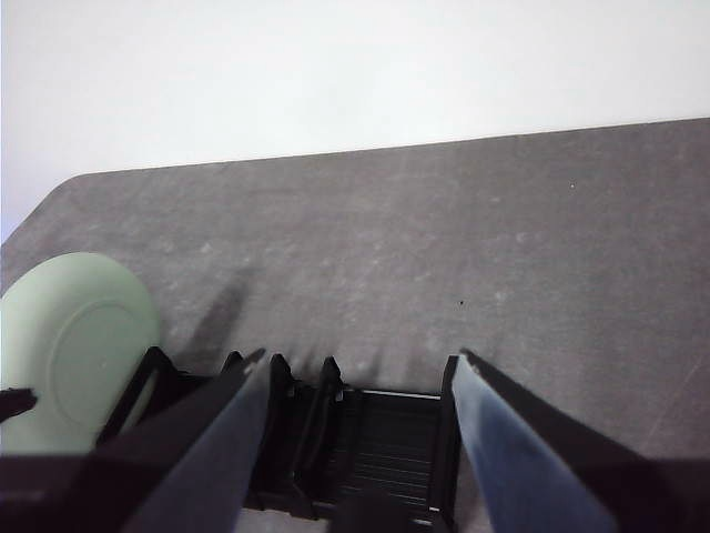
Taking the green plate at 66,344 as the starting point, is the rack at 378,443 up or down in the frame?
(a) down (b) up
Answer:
(a) down
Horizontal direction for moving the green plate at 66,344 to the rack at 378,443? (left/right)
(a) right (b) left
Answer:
(a) right
